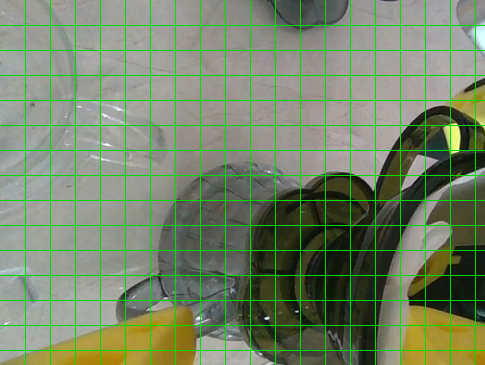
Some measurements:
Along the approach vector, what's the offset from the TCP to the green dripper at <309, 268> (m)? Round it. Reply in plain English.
Approximately 0.07 m.
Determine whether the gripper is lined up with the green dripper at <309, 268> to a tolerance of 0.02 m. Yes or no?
no
